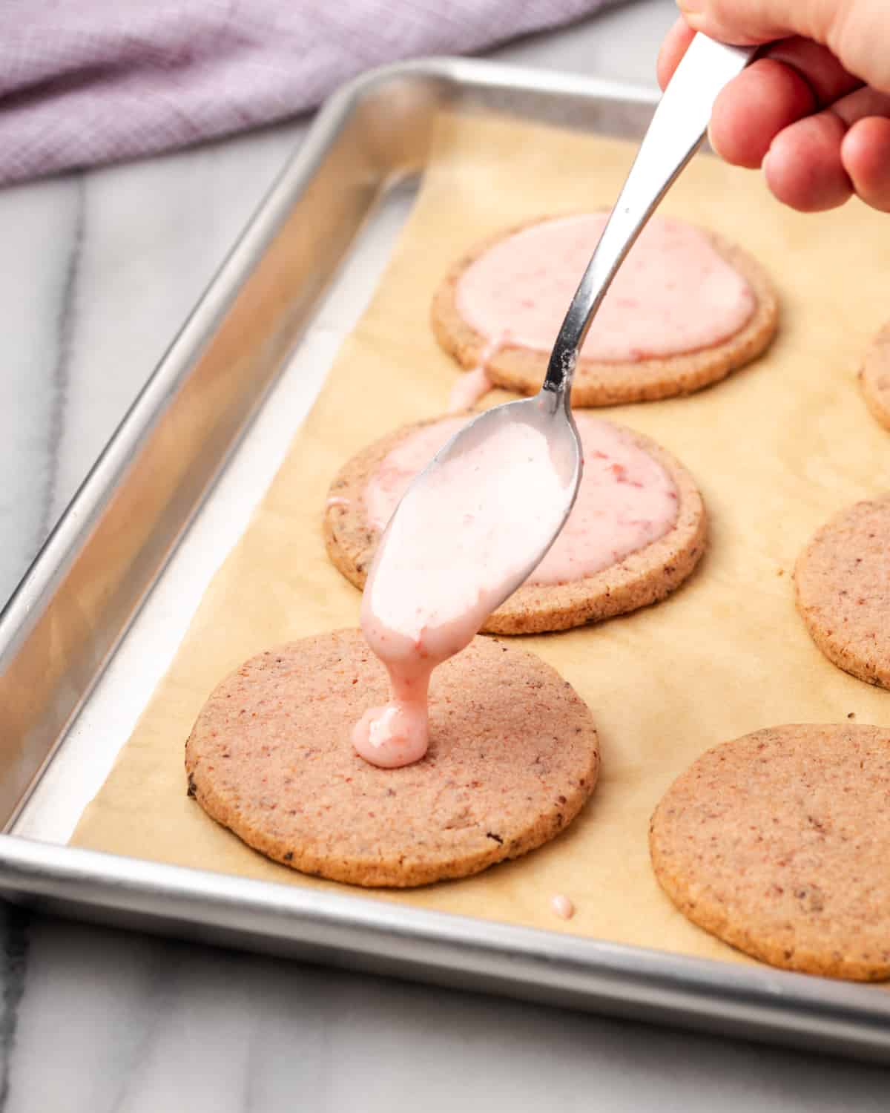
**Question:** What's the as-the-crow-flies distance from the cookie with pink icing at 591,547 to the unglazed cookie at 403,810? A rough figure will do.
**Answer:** roughly 0.08 metres

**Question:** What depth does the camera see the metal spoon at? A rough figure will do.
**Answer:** roughly 0.40 metres

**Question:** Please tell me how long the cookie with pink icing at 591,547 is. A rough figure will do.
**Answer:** roughly 0.07 metres

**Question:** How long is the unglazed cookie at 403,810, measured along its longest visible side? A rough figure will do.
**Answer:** roughly 0.07 metres

